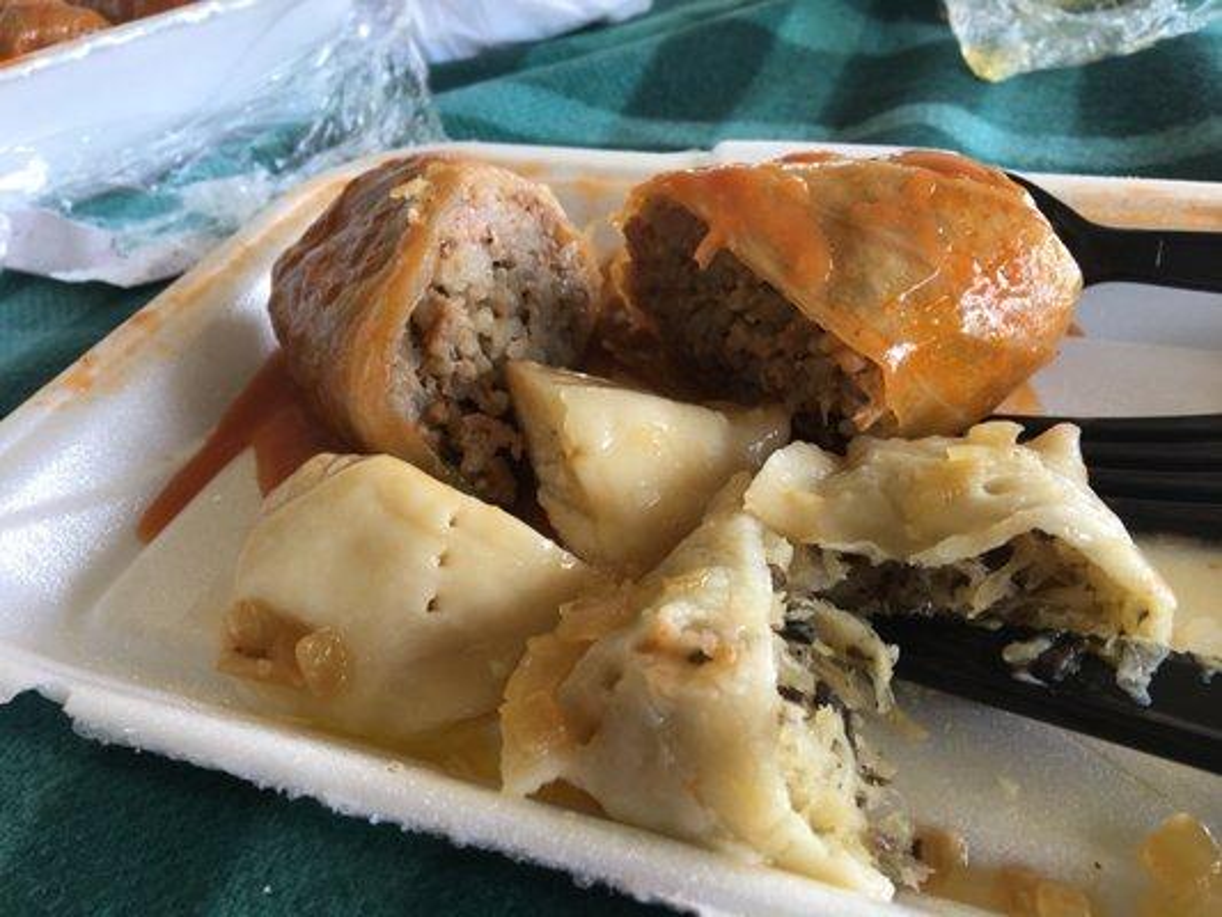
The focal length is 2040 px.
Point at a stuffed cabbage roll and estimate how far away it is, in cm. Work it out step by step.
Location: (849, 285)
Opposite edges: (624, 262), (1069, 312)
Size in the image = √((1069 - 624)² + (312 - 262)²) = 448 px
Actual size ≈ 6.8 cm
Distance = focal length · actual size / size in the image = 2040 · 6.8 / 448 = 31.0 cm
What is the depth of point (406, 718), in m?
0.284
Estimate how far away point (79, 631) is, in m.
0.314
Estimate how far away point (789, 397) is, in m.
0.318
